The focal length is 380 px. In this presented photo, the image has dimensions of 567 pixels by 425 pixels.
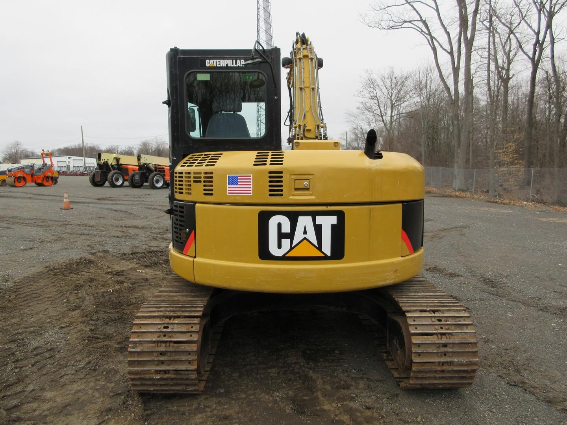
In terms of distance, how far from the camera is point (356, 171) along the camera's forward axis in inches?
105

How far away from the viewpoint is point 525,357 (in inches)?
131

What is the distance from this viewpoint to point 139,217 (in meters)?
11.8

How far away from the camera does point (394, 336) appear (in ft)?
10.2

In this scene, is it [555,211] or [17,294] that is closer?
[17,294]

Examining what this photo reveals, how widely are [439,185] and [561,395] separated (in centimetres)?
2713

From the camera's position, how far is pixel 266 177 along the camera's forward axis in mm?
2662

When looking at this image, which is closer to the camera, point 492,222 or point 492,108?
point 492,222

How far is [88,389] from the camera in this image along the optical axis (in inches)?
111

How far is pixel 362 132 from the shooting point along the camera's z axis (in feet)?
134

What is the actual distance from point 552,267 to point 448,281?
215cm

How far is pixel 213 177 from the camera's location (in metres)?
2.79

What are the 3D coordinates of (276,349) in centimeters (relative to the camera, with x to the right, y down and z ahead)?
(-7, 124, 346)

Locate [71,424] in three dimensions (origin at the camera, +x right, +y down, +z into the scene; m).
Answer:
(-1.35, 1.35, 2.44)

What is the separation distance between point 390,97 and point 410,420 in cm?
4385

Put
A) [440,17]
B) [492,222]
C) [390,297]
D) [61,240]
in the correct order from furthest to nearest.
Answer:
[440,17]
[492,222]
[61,240]
[390,297]

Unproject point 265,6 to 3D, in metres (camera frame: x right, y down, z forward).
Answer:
(-1.88, -21.15, 39.38)

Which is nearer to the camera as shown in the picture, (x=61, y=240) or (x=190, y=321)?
(x=190, y=321)

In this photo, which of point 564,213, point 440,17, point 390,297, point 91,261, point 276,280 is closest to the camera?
point 276,280

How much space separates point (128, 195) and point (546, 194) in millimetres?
19206

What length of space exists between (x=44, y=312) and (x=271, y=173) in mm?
3364

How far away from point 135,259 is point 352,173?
204 inches

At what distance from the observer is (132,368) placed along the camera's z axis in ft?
8.38
